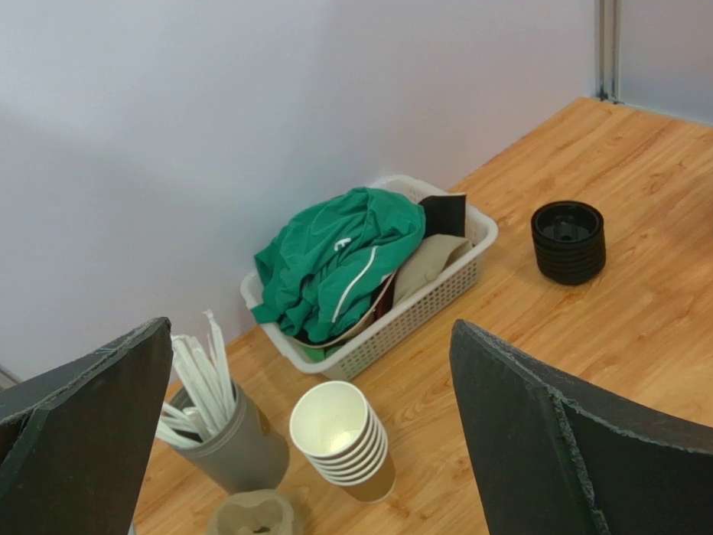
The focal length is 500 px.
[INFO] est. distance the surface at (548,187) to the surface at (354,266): 0.428 metres
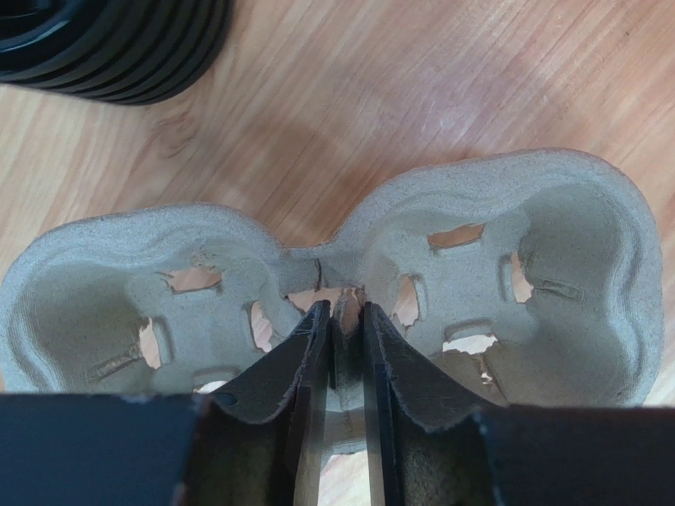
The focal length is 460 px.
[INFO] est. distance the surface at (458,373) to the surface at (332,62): 0.139 metres
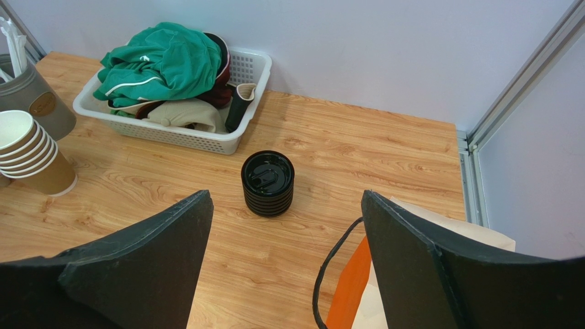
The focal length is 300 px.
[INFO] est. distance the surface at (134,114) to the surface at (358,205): 0.468 metres
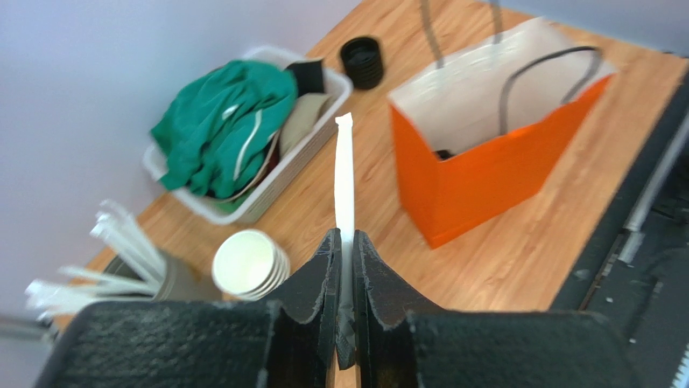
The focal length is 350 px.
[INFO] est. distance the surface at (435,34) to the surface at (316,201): 0.492 metres
